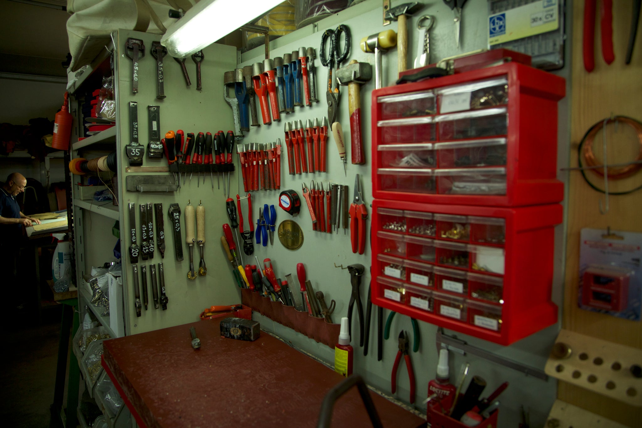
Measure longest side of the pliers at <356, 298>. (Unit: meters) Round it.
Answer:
0.2 m
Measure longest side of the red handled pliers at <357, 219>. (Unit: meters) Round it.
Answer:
0.2 m
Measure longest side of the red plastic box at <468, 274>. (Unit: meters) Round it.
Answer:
0.3 m
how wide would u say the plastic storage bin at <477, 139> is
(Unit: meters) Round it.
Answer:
0.3 m
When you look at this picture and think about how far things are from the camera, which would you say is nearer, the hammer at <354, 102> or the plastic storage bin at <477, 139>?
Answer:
the plastic storage bin
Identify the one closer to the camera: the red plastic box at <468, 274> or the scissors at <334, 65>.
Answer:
the red plastic box
